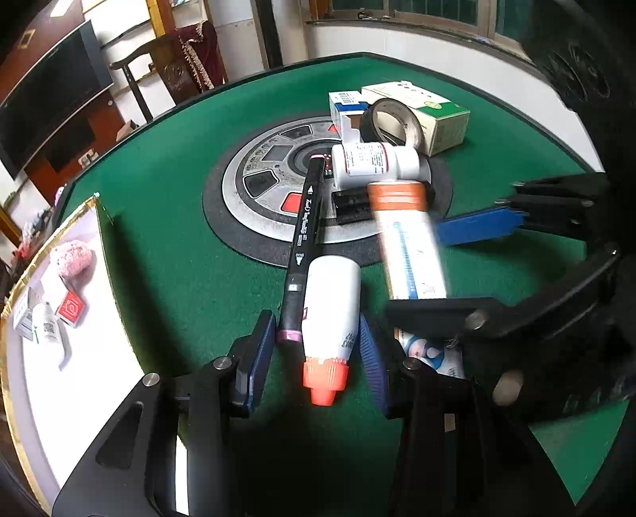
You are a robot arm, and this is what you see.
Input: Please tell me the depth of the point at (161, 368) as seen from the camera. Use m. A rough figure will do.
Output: 0.12 m
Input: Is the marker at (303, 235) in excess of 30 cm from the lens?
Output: No
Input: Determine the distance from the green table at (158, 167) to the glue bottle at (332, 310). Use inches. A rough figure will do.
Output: 12 in
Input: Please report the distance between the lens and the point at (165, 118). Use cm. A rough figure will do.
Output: 39 cm
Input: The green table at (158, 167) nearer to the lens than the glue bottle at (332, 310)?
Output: No
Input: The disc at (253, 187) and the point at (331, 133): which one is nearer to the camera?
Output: The disc at (253, 187)
